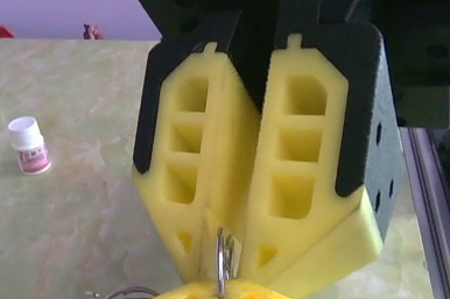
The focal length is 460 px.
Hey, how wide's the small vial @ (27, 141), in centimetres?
2.7 cm wide.

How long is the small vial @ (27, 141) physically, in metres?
Maybe 0.056 m.

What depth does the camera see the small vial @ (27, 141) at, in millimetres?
Close to 420 mm.

